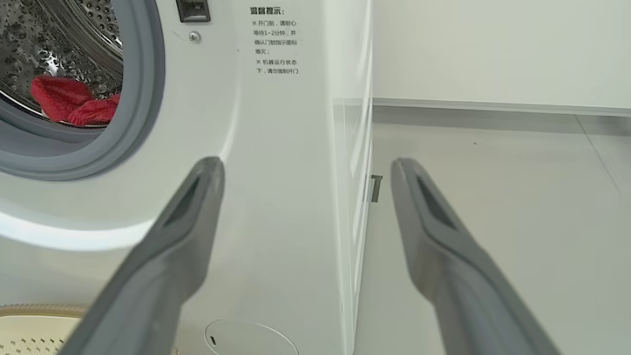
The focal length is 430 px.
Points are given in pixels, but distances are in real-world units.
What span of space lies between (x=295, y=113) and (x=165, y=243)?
0.21 metres

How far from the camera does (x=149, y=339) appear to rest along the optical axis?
6.5 cm

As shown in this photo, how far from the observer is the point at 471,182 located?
0.81 meters

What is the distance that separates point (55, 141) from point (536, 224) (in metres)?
0.69

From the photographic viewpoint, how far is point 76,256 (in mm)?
424

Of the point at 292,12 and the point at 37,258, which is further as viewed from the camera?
the point at 37,258

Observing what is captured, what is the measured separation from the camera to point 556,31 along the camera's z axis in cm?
77.2

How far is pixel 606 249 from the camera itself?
67.1cm

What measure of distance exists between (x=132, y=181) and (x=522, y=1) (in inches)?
28.28

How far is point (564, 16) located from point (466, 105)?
9.37 inches

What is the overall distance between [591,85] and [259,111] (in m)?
0.80

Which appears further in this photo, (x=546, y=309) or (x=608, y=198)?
(x=608, y=198)

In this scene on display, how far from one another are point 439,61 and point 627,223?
0.41 m

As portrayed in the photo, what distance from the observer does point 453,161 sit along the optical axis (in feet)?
2.81

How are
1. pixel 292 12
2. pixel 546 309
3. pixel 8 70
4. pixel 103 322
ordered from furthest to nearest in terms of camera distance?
pixel 546 309, pixel 8 70, pixel 292 12, pixel 103 322

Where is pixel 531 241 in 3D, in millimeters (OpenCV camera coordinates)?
(329, 97, 688)

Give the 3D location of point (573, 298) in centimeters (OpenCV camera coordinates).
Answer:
(34.4, 16.1, 60.7)

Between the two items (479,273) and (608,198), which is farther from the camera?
(608,198)

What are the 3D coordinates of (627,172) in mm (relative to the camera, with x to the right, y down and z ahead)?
(569, -10, 809)

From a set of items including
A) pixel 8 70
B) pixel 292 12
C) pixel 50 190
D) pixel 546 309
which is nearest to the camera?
pixel 292 12

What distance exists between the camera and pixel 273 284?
0.40 m

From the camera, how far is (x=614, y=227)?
27.71 inches

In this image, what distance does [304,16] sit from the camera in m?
0.24
